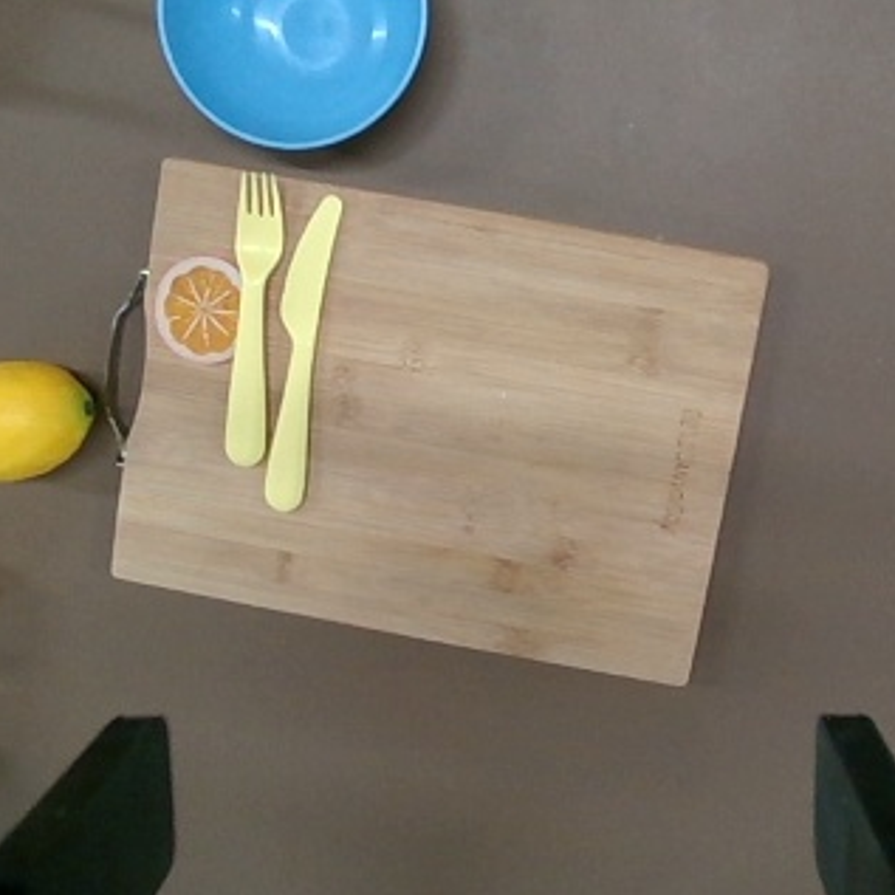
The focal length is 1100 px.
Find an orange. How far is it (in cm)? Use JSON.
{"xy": [201, 286], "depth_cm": 59.0}
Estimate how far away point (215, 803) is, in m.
0.633
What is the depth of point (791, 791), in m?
0.617
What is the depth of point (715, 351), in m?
0.583
